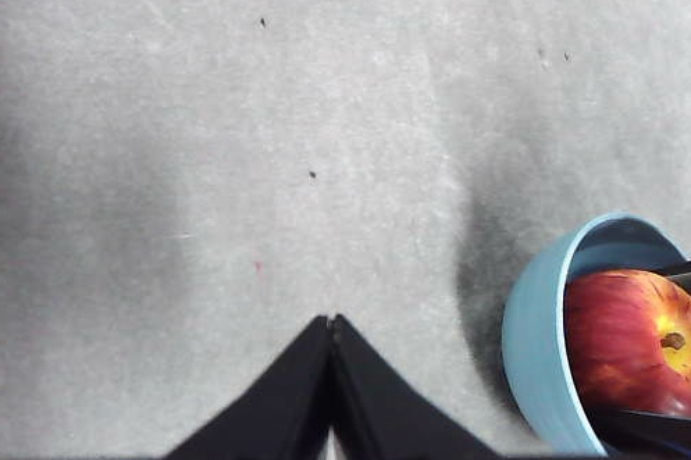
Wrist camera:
Is the bowl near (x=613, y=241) inside 40 centimeters of the manipulator's finger tips? Write 1 for yes and 0 for no. 1
Sideways move to line up with the apple, please. Measure in cm. Round it. Roughly 13 centimeters to the right for the apple.
Would the apple remain out ahead of the end effector after it moves 20 centimeters forward? Write 1 for yes and 0 for no. 0
